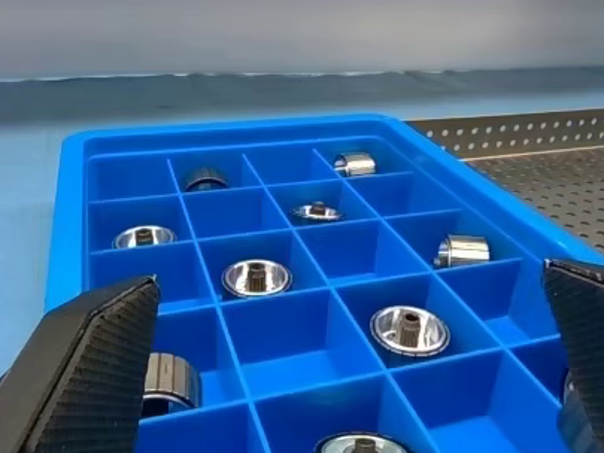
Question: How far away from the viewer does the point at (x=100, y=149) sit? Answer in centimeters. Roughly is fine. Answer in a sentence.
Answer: Along the camera's viewing axis, the point at (x=100, y=149) is 35 centimeters out.

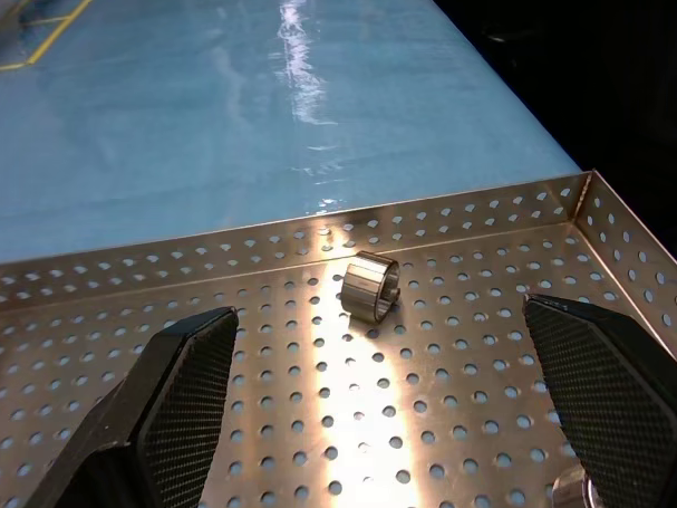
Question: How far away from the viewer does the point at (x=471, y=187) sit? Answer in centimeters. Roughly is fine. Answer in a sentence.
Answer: Along the camera's viewing axis, the point at (x=471, y=187) is 33 centimeters out.

